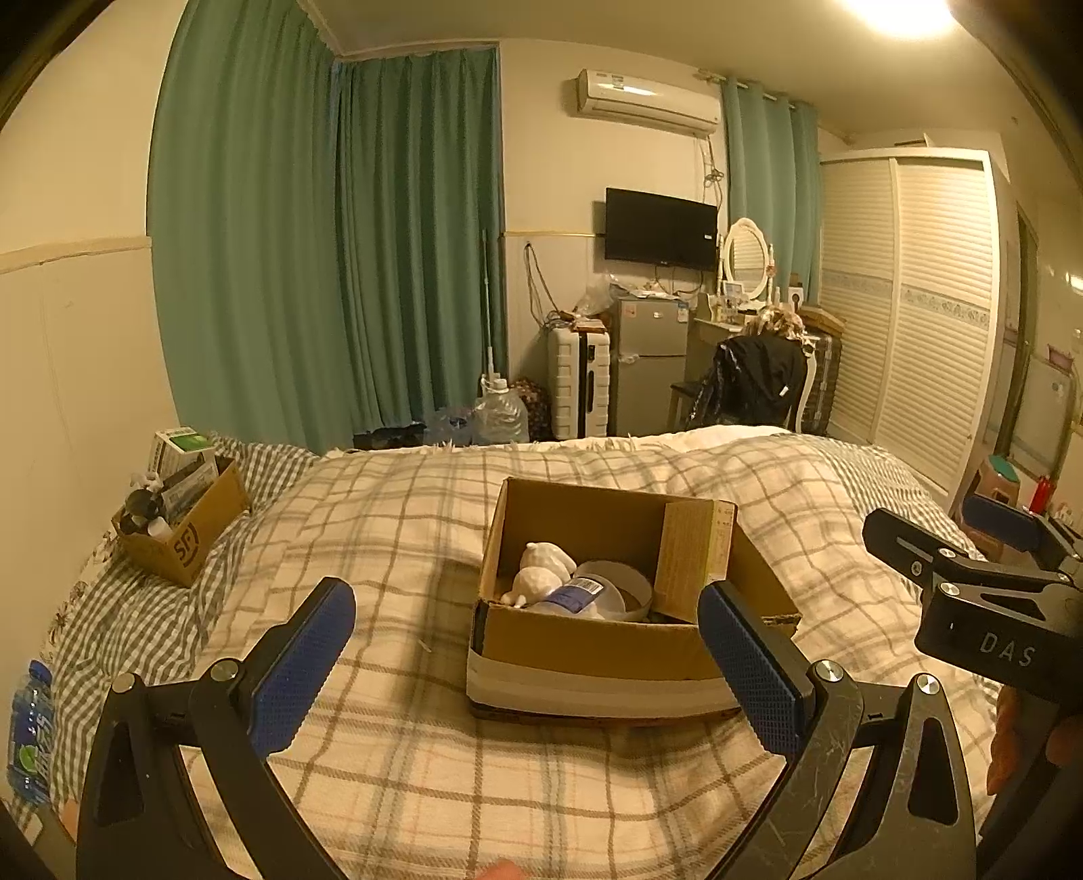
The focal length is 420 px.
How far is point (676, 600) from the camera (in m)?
0.330
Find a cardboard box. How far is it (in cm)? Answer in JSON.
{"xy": [535, 664], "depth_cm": 22.3}
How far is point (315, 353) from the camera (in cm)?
166.9
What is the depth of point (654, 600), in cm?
36.1
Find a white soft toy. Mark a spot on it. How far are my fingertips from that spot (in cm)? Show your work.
Where the fingertips would meet: pixel (525, 570), depth ≈ 13.1 cm
White soft toy: pixel (543, 554), depth ≈ 37.5 cm
Ahead = object depth − fingertip depth = 37.5 − 13.1 = 24.4 cm
Right of the fingertips ≈ 1.6 cm
Down from the fingertips ≈ 5.0 cm
Distance = √(ahead² + right² + down²) = √(24.4² + 1.6² + 5.0²) = 25.0 cm
